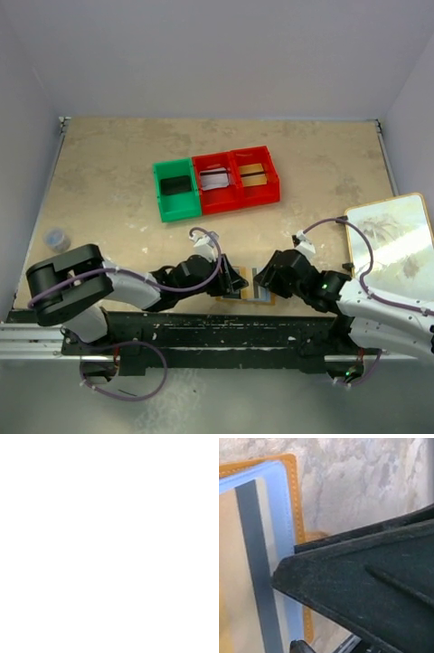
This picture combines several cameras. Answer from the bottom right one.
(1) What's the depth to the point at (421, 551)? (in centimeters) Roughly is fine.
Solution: 16
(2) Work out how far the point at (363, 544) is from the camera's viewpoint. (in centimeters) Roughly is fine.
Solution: 16
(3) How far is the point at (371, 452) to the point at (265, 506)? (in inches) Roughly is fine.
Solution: 5
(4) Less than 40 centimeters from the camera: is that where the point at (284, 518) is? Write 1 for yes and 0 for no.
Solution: 1
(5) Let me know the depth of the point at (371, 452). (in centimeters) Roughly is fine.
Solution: 30
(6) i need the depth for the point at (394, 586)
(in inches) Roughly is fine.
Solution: 6
